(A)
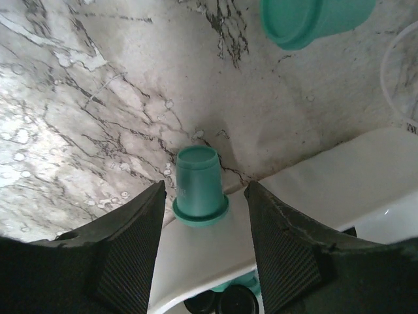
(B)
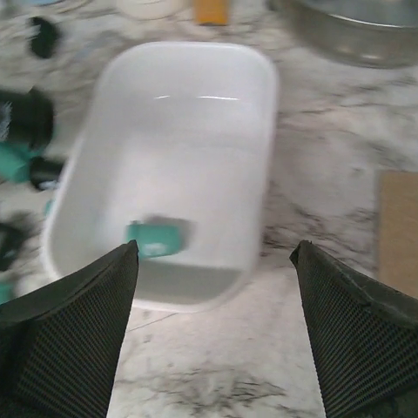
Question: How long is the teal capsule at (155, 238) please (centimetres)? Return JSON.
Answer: {"result_cm": 4.6}

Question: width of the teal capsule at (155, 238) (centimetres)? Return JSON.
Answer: {"result_cm": 2.7}

